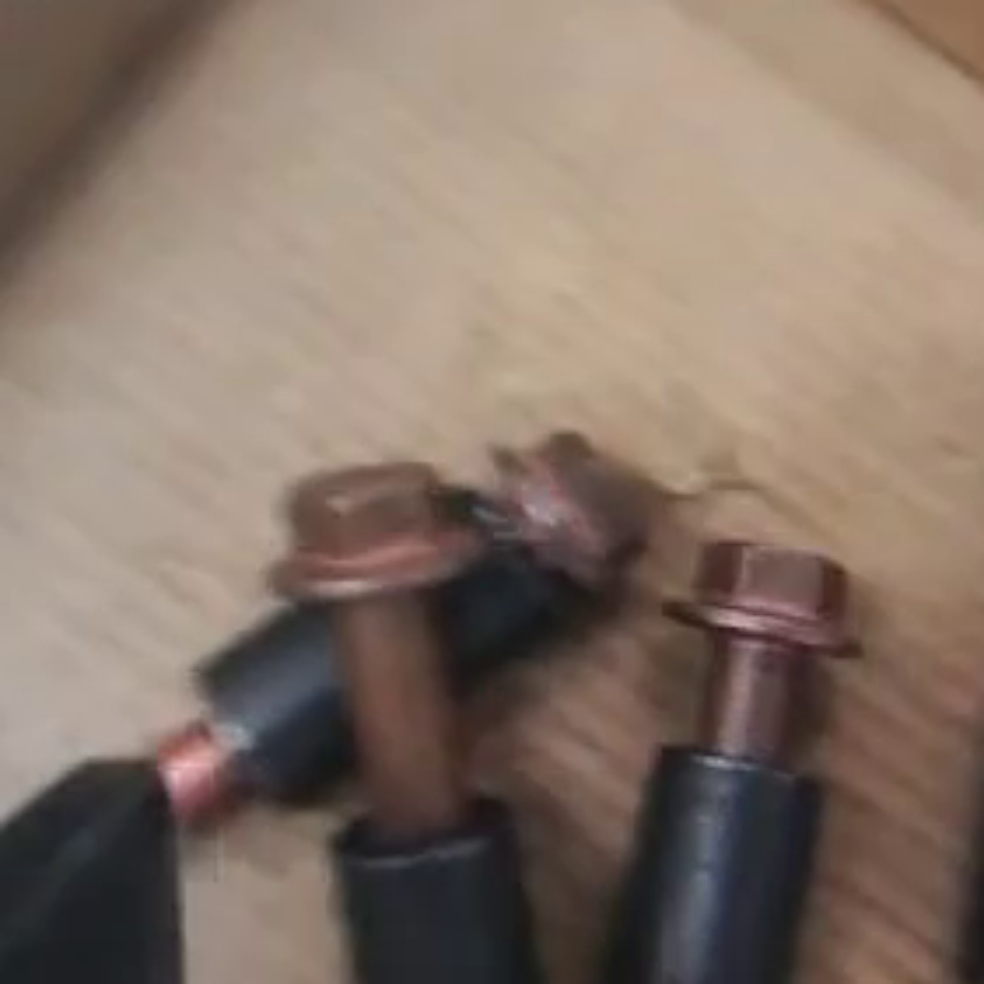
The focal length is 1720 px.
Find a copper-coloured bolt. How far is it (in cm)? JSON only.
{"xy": [376, 534], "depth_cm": 16.2}
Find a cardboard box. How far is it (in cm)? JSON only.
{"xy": [618, 43], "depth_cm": 19.9}
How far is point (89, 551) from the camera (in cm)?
18.6
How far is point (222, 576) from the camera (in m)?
0.186
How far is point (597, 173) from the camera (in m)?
0.196
